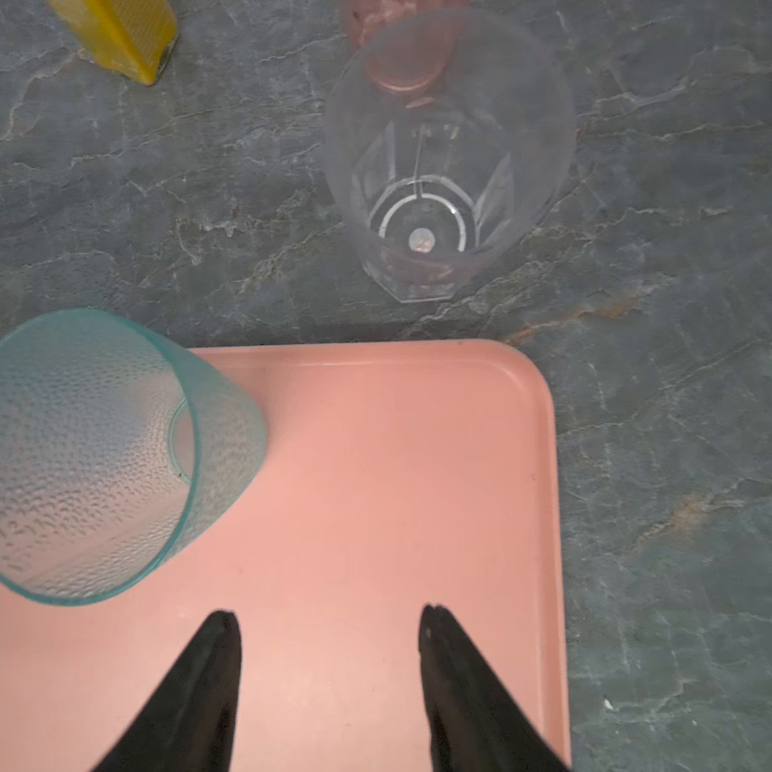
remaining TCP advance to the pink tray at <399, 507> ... 11 cm.
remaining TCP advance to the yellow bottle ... 22 cm.
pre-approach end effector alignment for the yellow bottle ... Left by 10 cm, up by 14 cm.
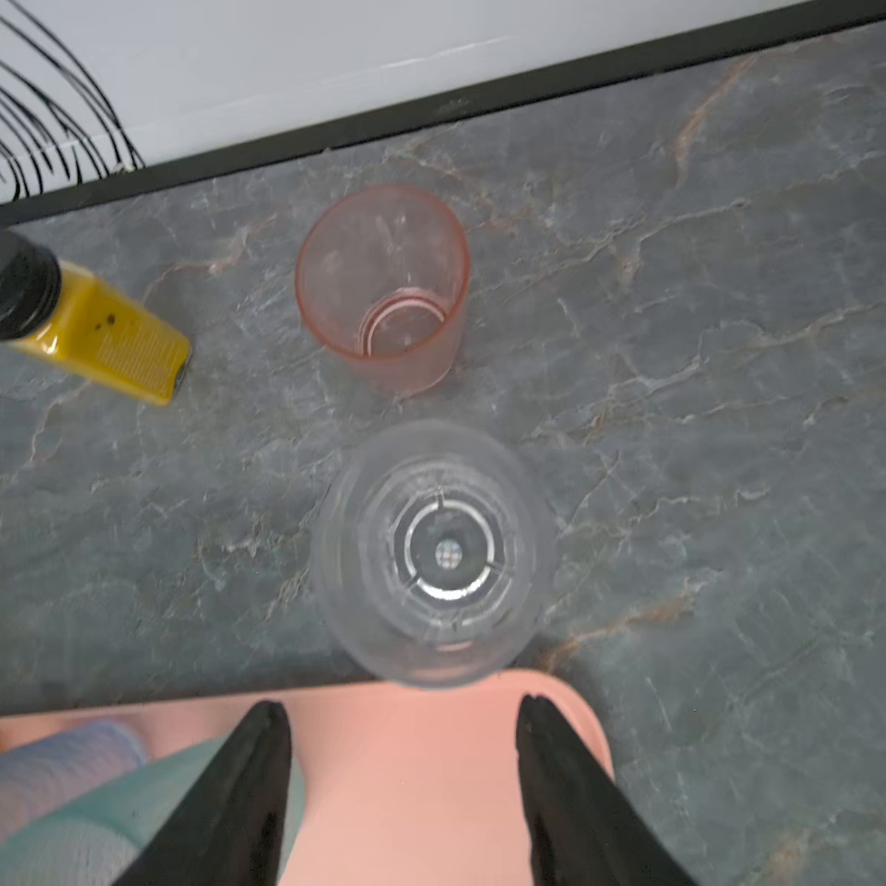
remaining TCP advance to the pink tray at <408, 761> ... 8 cm.
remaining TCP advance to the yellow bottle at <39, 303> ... 15 cm.
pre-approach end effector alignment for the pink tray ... Right by 1 cm, down by 15 cm.
